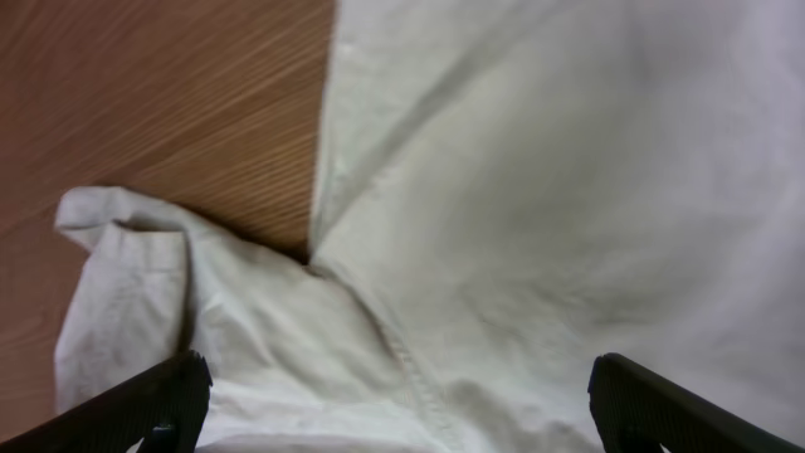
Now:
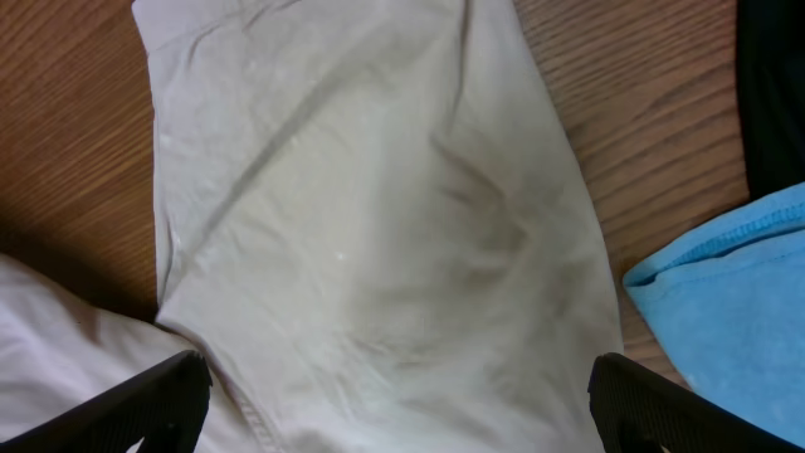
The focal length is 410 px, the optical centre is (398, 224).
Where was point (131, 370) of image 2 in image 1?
[283, 300]
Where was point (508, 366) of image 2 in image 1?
[743, 334]
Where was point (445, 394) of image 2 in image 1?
[649, 359]
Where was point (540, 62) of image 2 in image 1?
out of view
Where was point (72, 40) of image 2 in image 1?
out of view
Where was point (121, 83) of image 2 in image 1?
out of view
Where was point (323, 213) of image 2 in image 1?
[527, 137]
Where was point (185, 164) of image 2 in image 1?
[364, 77]
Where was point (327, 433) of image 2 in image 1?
[490, 390]
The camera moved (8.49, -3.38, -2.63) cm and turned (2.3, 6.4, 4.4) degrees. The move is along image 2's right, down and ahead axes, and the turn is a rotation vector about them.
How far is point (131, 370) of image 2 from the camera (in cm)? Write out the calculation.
Same point in image 1: (283, 300)
Lens distortion: small
With the camera's turn undone = (283, 300) rotated by (-2.3, -6.4, -4.4) degrees = (238, 331)
Shift in x = 238 - 131 = 107 px
Pixels from centre = 238 - 398 = -160 px
Depth = (focal length × move right - pixels from centre × move ahead) / shift = (410 × 8.49 - (-160) × (-2.63)) / 107 = (3480.9 - 420.8) / 107 = 3060.1 / 107 = 28.6 cm
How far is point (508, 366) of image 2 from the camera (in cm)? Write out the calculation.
Same point in image 1: (743, 334)
Lens distortion: small
With the camera's turn undone = (743, 334) rotated by (-2.3, -6.4, -4.4) degrees = (681, 319)
Shift in x = 681 - 508 = 173 px
Pixels from centre = 681 - 398 = 283 px
Depth = (focal length × move right - pixels from centre × move ahead) / shift = (410 × 8.49 - 283 × (-2.63)) / 173 = (3480.9 - (-744.29)) / 173 = 4225.19 / 173 = 24.4 cm
